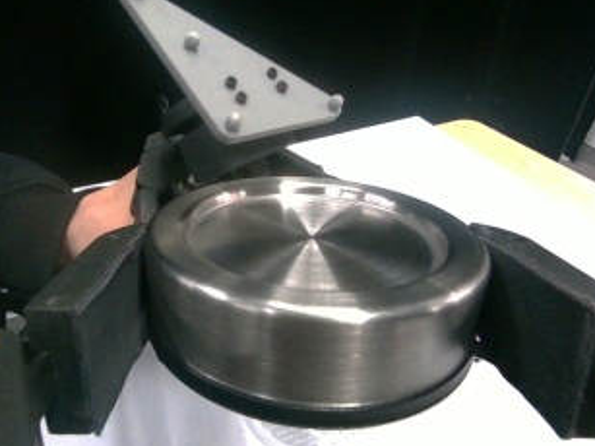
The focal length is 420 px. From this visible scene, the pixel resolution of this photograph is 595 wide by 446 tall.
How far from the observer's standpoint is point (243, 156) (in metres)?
0.173

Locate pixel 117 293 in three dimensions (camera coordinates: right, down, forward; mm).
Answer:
(-32, 12, 72)

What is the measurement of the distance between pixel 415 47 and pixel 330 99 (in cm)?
111.0

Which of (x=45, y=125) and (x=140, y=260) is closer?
(x=140, y=260)

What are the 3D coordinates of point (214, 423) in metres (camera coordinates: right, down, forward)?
(-0.054, 0.129, 0.267)

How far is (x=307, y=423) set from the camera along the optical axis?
0.222 feet

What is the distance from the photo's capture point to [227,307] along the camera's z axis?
67 millimetres

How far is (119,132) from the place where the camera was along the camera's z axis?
86.0 centimetres

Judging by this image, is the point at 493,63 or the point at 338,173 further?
the point at 493,63

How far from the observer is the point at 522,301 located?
0.261 ft

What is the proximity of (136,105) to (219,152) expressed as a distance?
781 millimetres

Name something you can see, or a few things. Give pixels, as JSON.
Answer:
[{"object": "round brushed-steel lid", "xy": [314, 284]}]

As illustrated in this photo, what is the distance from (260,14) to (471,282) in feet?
3.039

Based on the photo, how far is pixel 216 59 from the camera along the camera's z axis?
15.7 centimetres

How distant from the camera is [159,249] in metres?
0.078

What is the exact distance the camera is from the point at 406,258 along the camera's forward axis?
0.089m

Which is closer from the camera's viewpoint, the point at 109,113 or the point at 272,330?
the point at 272,330

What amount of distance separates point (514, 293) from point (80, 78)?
882 mm
